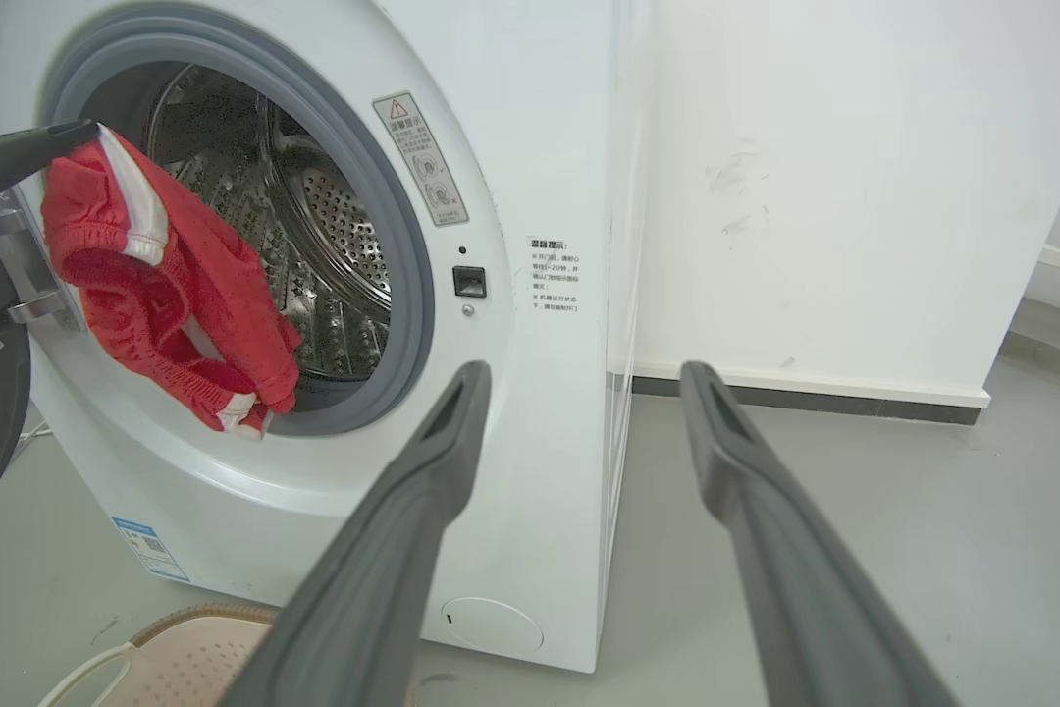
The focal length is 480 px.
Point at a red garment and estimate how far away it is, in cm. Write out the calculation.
Position in the image: (163, 268)
Edges: (111, 355), (225, 223)
Apparent span = √((225 − 111)² + (355 − 223)²) = 174 px
Real span ≈ 11.3 cm
Depth = focal length × real span ÷ apparent span = 480 × 11.3 ÷ 174 = 31.2 cm
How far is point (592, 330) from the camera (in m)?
0.32
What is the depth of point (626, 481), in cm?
82.1
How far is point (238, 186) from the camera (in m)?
0.68
